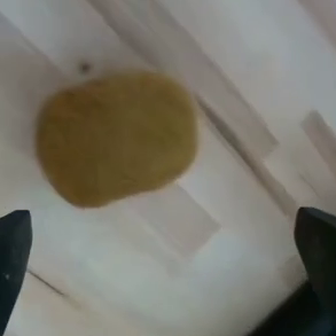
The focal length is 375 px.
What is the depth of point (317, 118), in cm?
21.8
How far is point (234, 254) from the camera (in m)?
0.237
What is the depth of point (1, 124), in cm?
18.4
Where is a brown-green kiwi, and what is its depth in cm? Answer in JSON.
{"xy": [115, 137], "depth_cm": 14.6}
